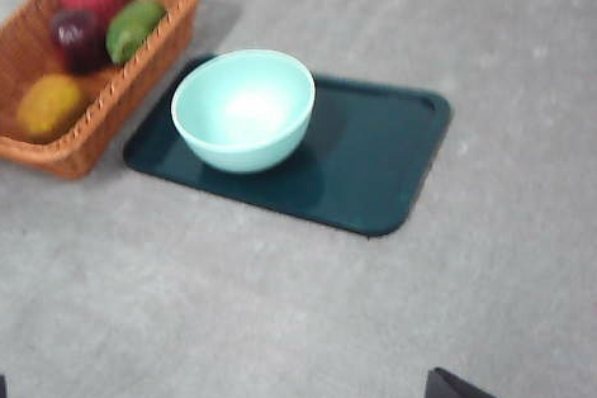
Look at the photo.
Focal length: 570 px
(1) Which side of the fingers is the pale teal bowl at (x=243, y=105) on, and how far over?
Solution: Right 2.6 centimetres.
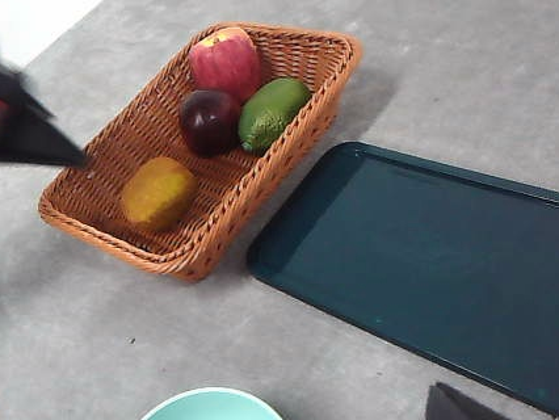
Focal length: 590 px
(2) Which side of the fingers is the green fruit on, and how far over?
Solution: Right 5.5 centimetres.
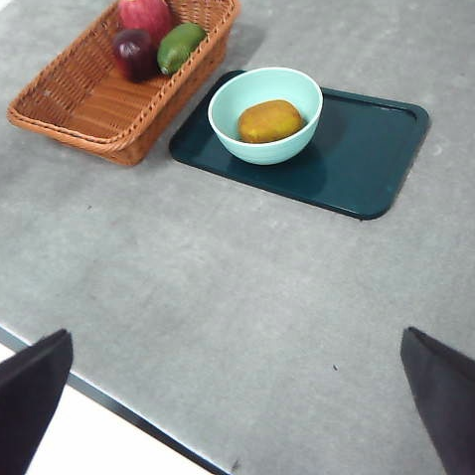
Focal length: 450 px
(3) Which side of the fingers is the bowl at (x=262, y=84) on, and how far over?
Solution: Right 3.0 centimetres.
